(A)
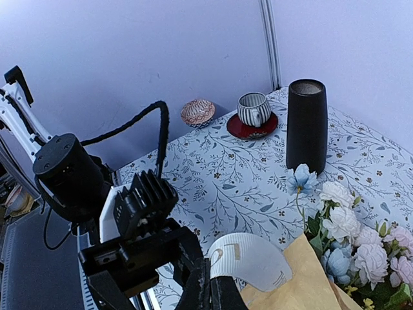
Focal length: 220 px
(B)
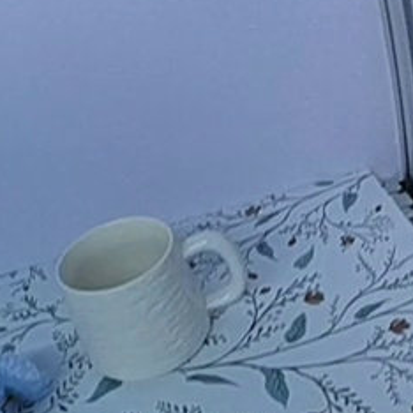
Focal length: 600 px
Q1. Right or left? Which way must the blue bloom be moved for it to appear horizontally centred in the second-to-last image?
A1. Left

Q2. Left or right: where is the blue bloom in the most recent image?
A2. Left

